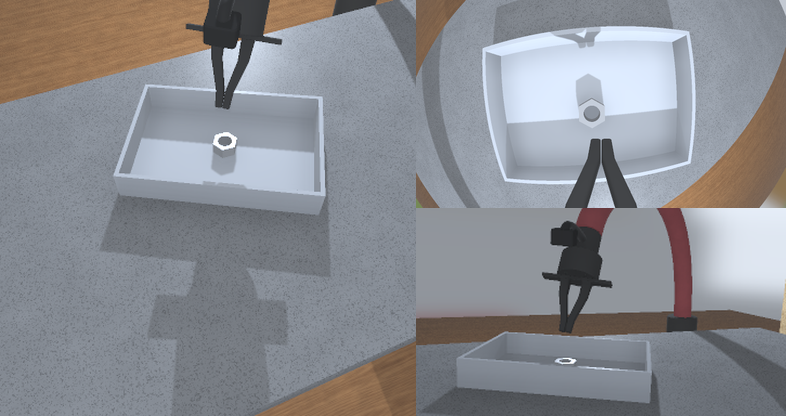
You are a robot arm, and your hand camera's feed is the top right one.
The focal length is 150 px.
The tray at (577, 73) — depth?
193 millimeters
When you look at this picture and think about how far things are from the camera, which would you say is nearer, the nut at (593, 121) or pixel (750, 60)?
The nut at (593, 121)
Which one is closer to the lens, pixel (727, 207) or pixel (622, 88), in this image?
Pixel (622, 88)
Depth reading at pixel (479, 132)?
194 millimeters
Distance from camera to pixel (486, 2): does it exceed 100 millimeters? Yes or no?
Yes
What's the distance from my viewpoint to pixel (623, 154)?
211 millimeters
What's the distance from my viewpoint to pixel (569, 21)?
186 millimeters
